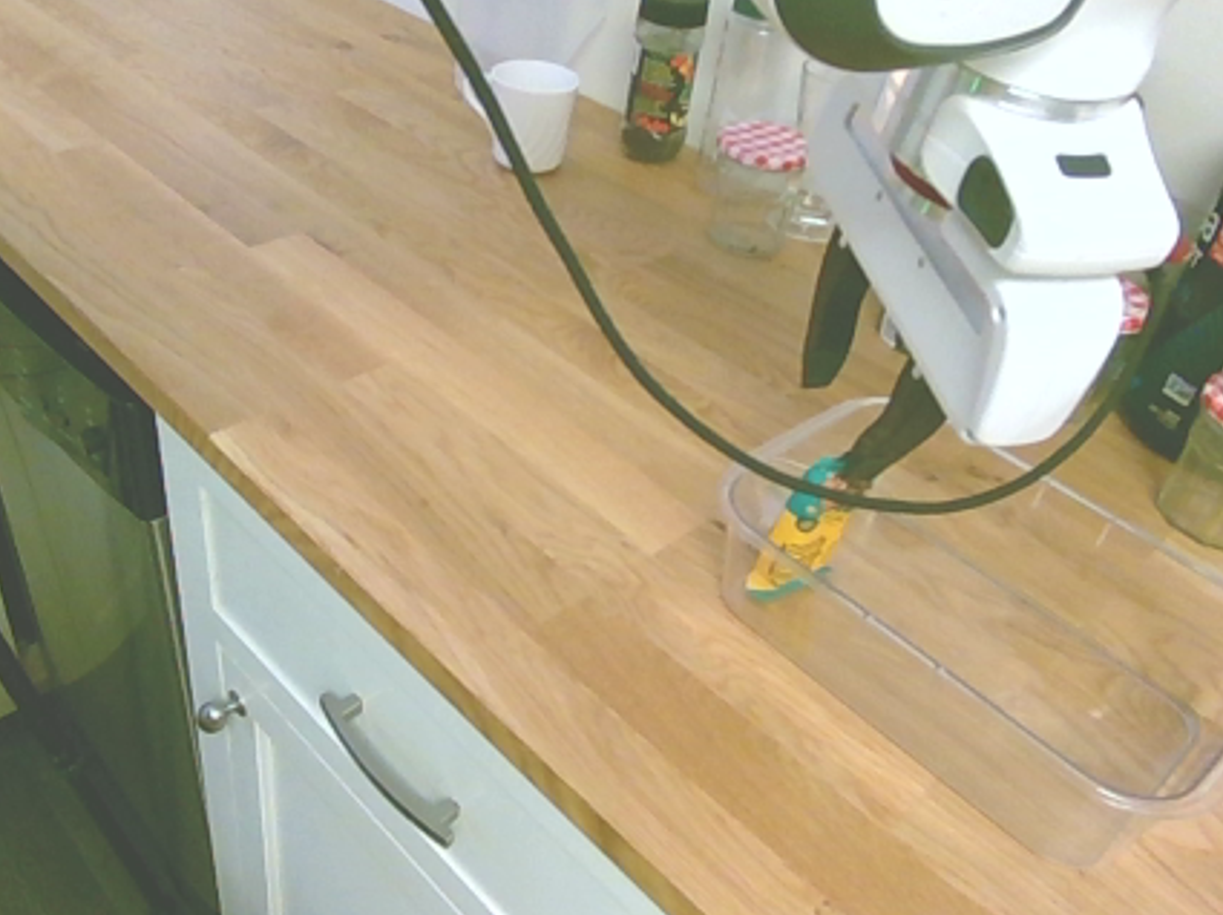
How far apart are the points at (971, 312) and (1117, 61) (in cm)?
10.0
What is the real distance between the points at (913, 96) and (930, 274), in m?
0.076
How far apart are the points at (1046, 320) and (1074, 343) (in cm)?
1.7
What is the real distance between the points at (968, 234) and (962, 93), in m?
0.051
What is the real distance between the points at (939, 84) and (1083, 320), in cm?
9.9
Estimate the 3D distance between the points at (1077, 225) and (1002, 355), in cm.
5.3
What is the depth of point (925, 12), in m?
0.333
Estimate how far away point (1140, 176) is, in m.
0.398
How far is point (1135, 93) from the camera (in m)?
0.400
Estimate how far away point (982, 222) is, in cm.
40.5
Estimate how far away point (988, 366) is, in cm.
42.9
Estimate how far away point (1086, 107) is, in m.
0.395
